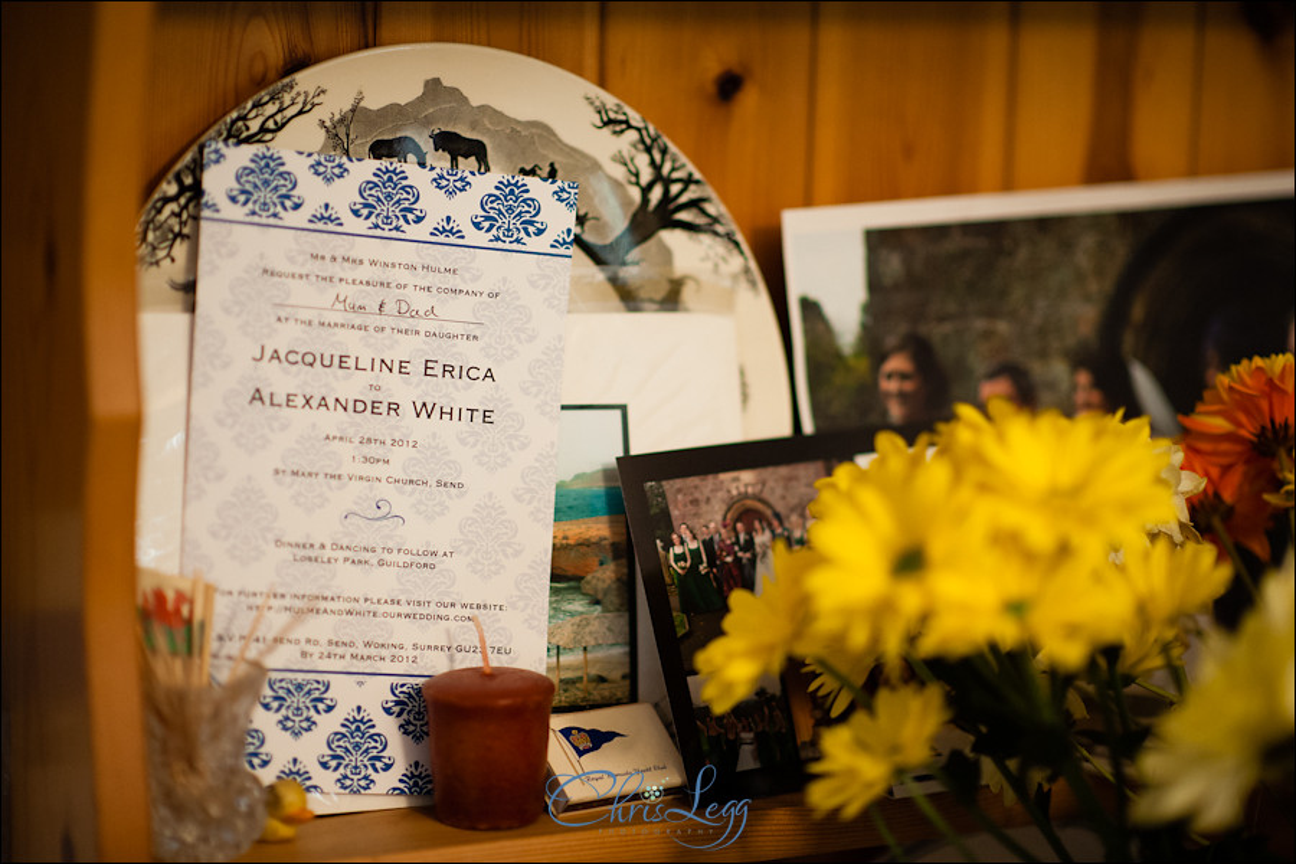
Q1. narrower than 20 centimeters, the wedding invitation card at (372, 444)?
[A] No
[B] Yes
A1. B

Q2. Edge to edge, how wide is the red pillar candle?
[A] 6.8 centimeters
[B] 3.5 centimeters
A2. B

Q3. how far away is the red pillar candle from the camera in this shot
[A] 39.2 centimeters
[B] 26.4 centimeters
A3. A

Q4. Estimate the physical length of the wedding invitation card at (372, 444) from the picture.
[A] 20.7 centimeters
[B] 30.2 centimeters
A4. A

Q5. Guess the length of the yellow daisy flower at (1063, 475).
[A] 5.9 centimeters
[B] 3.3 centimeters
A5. A

